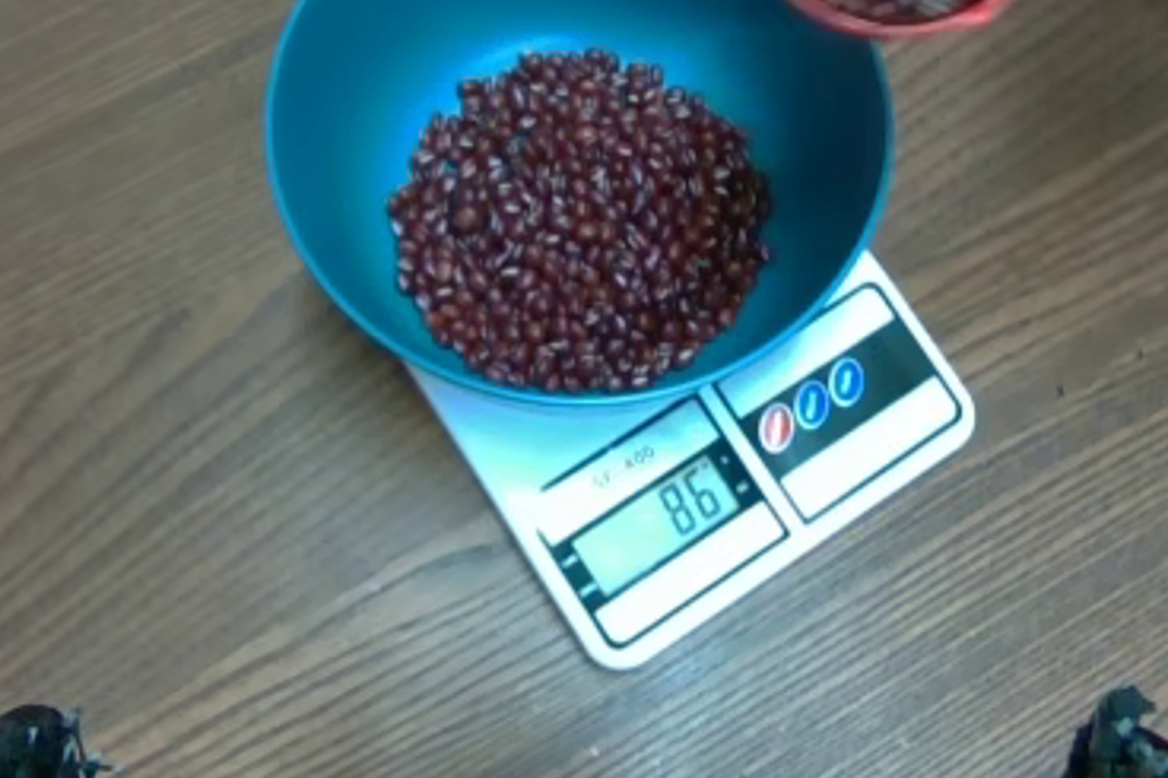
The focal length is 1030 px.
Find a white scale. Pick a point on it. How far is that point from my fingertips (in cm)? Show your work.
Where the fingertips would meet: pixel (578, 768), depth ≈ 9.5 cm
White scale: pixel (664, 496), depth ≈ 33.1 cm
Ahead = object depth - fingertip depth = 33.1 - 9.5 = 23.6 cm
Right of the fingertips ≈ 2.5 cm
Down from the fingertips ≈ -0.4 cm
Straight-line distance = sqrt(ahead^2 + right^2 + down^2) = sqrt(23.6^2 + 2.5^2 + (-0.4)^2) = 23.7 cm
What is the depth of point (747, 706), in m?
0.330
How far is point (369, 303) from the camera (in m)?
0.293
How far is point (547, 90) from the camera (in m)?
0.340
